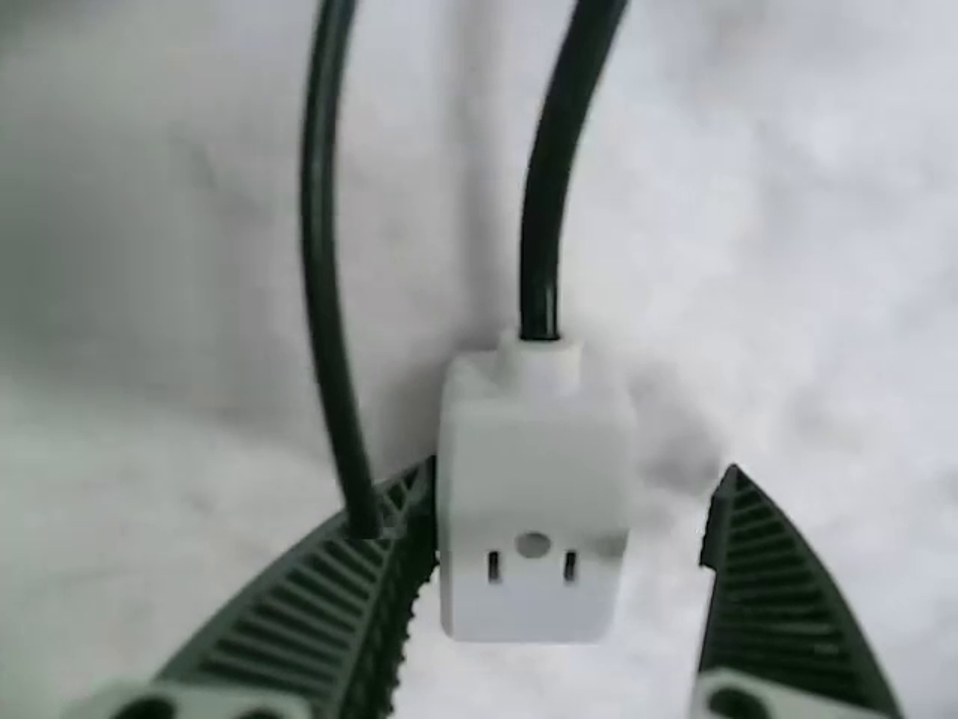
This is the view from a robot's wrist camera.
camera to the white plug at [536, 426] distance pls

10.1 centimeters

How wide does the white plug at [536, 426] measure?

2.9 centimeters

